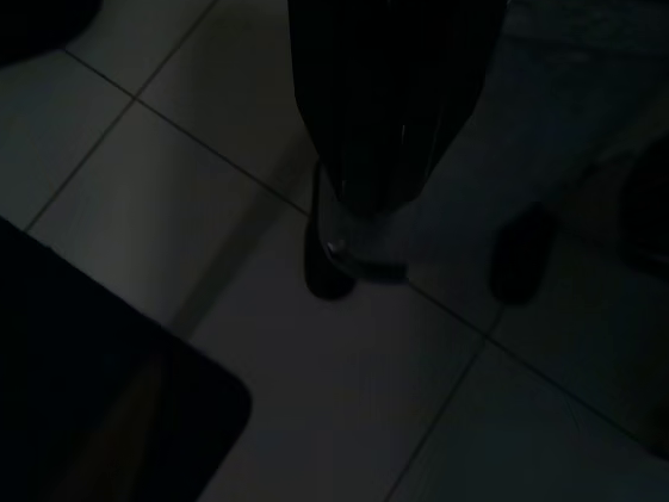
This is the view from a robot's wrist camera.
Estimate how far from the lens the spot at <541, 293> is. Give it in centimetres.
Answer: 64.2cm
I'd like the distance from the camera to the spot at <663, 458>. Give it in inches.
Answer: 24.5in
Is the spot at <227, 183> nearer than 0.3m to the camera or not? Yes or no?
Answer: No
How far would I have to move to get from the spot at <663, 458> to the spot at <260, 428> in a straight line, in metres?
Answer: 0.544m
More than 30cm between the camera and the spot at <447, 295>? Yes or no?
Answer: Yes
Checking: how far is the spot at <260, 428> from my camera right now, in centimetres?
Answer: 61.8cm
